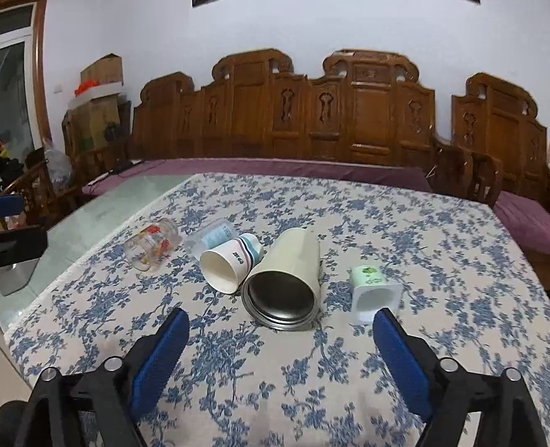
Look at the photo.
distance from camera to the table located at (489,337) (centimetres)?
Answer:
23.2 centimetres.
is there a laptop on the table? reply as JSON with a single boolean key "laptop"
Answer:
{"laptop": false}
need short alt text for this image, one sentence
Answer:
An open robot gripper faces several cups lying on their sides on a blue and white floral tablecloth.
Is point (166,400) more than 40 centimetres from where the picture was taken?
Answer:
No.
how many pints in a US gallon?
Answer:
8 pints
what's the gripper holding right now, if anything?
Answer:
nothing, it's empty
